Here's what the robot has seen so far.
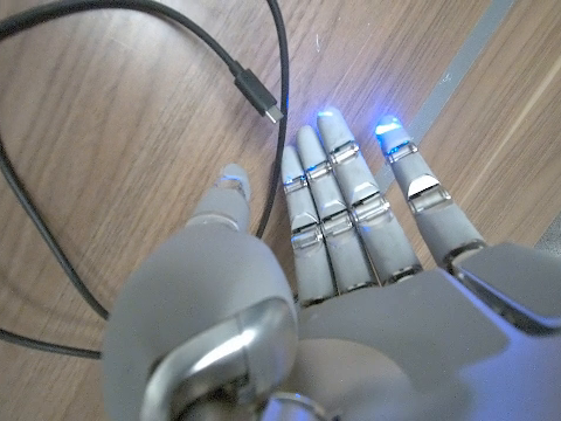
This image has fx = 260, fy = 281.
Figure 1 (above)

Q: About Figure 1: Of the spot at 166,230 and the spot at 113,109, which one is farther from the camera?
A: the spot at 166,230
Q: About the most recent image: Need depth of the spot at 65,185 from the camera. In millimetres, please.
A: 149 millimeters
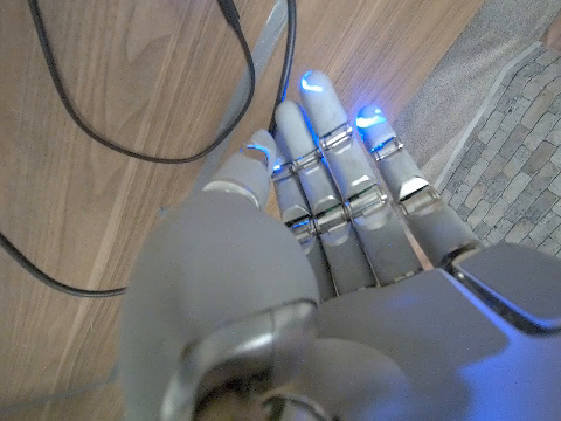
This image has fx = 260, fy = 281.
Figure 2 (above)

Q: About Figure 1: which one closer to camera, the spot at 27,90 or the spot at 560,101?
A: the spot at 27,90
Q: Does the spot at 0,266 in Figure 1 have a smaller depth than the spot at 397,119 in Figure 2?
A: yes
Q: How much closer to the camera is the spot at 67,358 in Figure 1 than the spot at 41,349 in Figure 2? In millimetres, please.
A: 200 millimeters
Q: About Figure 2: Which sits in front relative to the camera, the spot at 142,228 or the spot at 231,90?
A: the spot at 231,90
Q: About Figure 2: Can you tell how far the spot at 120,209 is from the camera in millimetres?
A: 300 millimeters
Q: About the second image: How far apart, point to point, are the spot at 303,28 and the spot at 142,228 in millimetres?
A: 280 millimeters
